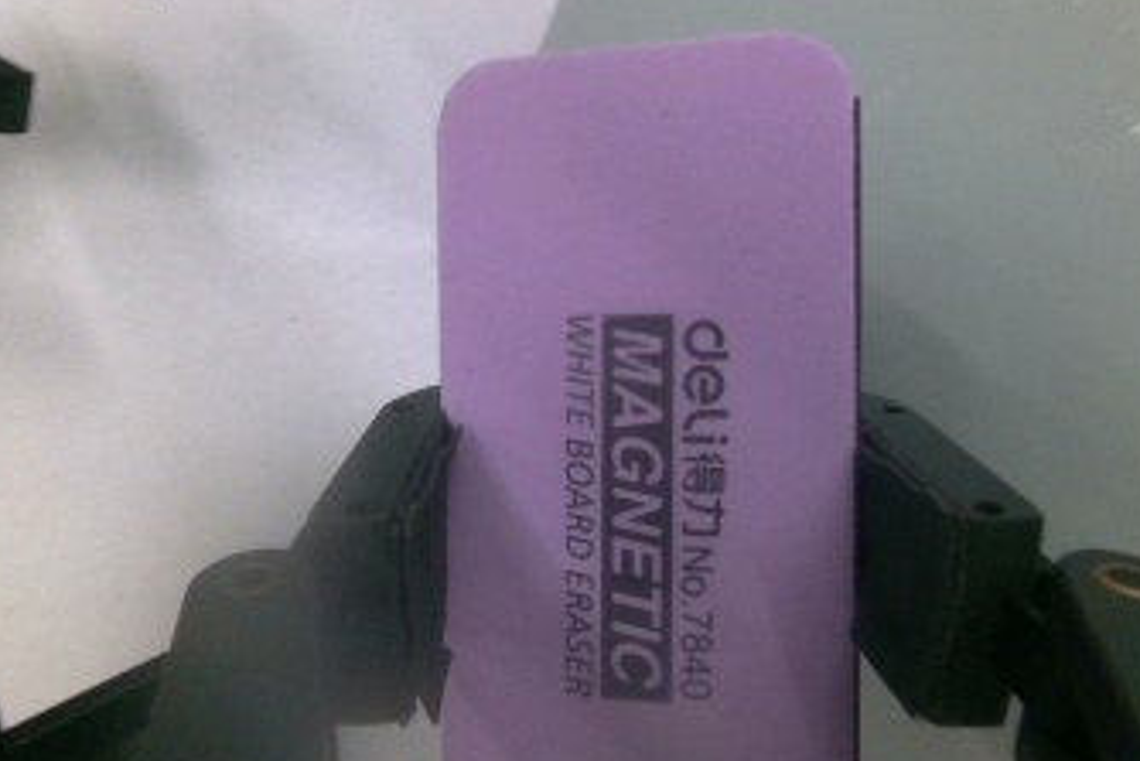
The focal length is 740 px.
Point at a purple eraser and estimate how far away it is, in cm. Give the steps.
Position in the image: (646, 185)
Edge pixels: (452, 419), (855, 419)
Apparent size = 855 - 452 = 403 px
Physical size: about 4.3 cm
Depth = focal length * physical size / apparent size = 740 * 4.3 / 403 = 7.9 cm
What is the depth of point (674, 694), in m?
0.076
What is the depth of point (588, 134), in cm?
8.2
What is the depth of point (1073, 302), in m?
0.113
